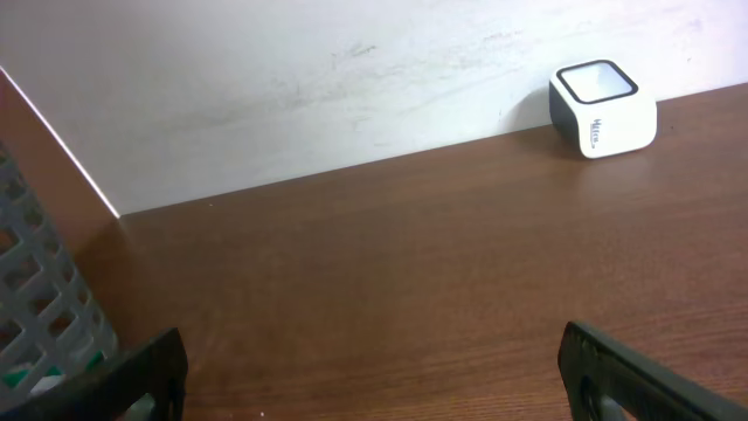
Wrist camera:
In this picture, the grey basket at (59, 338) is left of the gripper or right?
left

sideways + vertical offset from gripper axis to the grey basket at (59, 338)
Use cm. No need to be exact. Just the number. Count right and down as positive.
[-22, 12]

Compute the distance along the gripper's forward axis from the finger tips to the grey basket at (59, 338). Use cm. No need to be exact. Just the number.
12

